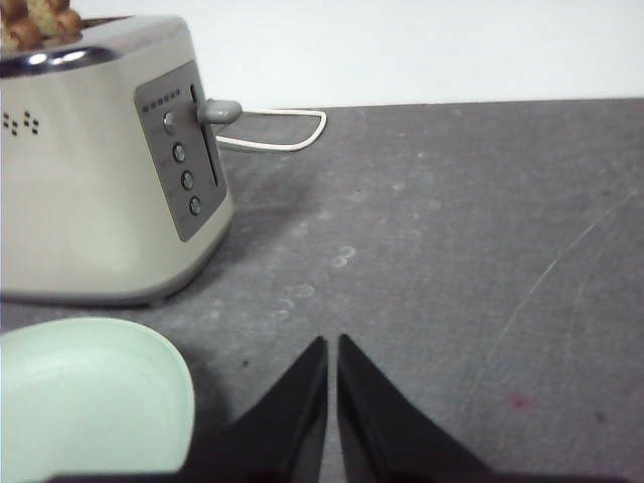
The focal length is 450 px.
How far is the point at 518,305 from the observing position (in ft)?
1.018

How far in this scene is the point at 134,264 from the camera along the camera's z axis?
314mm

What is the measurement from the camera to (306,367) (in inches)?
3.96

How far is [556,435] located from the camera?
22.9 centimetres

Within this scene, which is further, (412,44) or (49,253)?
(412,44)

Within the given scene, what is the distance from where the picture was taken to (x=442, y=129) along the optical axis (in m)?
0.612

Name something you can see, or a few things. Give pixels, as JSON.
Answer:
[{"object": "white power cable", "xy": [284, 148]}]

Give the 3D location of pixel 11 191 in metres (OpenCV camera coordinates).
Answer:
(-0.200, -0.030, 0.286)

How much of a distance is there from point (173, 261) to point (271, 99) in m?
0.477

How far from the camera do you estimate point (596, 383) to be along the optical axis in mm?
252

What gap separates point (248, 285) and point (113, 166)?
0.132 meters

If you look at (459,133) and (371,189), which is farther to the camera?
(459,133)

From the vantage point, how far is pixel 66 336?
298 millimetres

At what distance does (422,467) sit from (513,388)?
0.214 metres

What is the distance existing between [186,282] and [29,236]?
108mm

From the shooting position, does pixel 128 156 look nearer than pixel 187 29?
Yes

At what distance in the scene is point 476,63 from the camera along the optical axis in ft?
2.147

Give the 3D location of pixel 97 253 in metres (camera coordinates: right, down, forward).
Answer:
(-0.157, 0.009, 0.308)
